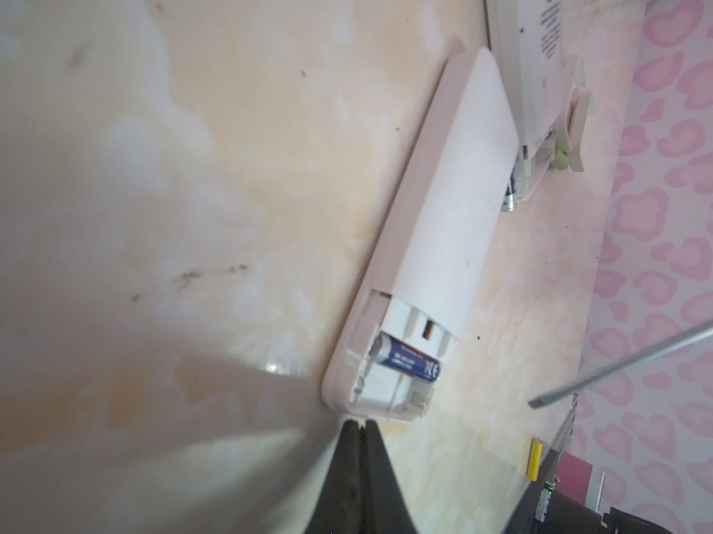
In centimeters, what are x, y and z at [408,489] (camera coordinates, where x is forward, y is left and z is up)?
(14.2, -2.5, -9.9)

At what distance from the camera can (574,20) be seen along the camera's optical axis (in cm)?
22.5

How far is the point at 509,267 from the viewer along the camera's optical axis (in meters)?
0.199

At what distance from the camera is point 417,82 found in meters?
0.104

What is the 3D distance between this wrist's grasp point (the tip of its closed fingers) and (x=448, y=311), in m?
0.051

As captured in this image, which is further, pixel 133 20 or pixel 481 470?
pixel 481 470

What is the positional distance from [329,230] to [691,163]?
2.433 feet

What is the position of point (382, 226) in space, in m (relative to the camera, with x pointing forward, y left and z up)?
(0.102, -0.009, 0.013)

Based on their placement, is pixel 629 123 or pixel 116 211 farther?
pixel 629 123

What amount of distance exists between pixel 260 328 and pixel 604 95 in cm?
47.1

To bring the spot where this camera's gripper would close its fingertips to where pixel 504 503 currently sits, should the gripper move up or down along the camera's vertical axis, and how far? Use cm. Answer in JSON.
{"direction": "down", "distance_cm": 16.0}

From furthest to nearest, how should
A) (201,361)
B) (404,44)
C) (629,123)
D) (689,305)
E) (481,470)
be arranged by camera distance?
1. (629,123)
2. (689,305)
3. (481,470)
4. (404,44)
5. (201,361)

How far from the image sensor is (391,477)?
0.069m

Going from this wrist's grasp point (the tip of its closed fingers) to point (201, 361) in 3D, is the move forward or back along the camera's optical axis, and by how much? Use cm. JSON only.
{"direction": "back", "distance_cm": 2.9}

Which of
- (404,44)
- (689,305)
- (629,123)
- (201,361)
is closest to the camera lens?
(201,361)

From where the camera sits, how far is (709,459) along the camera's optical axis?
0.497 metres

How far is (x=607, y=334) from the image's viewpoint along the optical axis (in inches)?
23.16

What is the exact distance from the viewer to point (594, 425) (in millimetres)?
601

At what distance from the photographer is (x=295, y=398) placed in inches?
3.37

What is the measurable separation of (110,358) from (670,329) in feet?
2.544

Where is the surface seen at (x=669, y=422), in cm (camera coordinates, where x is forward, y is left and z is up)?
(52.9, -55.8, -26.0)

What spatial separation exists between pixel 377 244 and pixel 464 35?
91 mm

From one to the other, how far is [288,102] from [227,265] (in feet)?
0.125

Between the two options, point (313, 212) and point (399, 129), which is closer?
point (313, 212)

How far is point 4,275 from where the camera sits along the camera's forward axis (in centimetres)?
4.4

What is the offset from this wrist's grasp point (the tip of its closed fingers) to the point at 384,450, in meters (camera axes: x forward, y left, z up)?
(-0.017, -0.008, 0.006)
